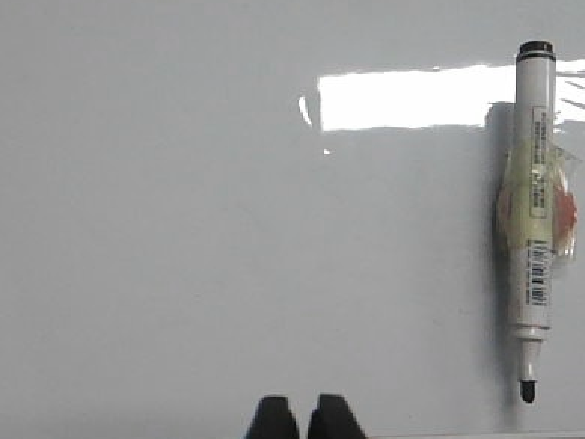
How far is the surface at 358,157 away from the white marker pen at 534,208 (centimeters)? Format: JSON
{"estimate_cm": 7.4}
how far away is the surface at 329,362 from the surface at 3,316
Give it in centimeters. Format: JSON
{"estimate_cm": 12.5}
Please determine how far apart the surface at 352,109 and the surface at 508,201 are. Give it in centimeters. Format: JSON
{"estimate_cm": 7.6}
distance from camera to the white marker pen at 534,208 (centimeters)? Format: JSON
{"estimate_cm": 27.4}
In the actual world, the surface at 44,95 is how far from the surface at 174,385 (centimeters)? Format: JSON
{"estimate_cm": 13.4}
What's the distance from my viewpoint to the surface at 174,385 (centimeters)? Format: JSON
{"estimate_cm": 27.6}
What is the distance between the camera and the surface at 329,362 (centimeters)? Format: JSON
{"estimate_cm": 27.9}
